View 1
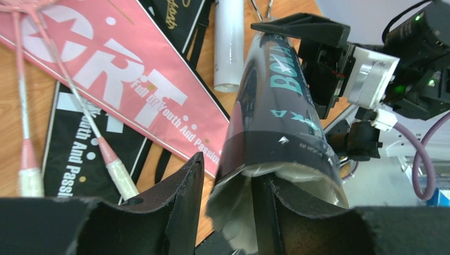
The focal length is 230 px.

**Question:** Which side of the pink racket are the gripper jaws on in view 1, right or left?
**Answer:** right

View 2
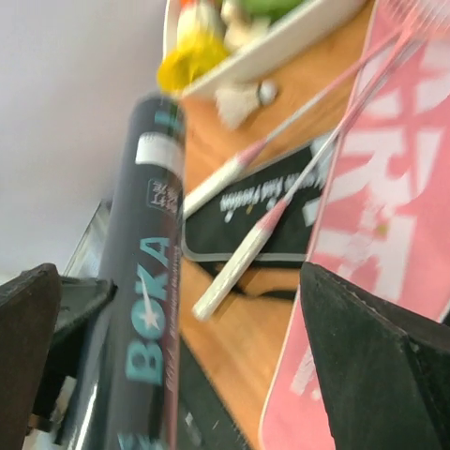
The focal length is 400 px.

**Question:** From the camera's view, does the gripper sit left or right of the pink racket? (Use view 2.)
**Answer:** left

